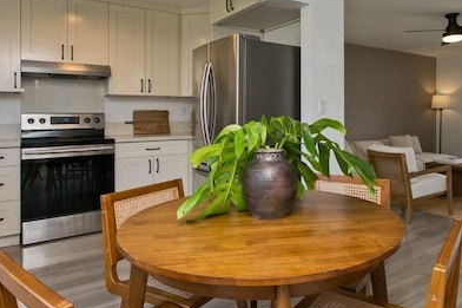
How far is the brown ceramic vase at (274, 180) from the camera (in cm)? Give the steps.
Opposite edges: (271, 149), (271, 219)
True size ≈ 25.5 cm
Apparent size = 219 - 149 = 70 px
Focal length ≈ 360 px
Depth = focal length × true size / apparent size = 360 × 25.5 / 70 = 131.1 cm
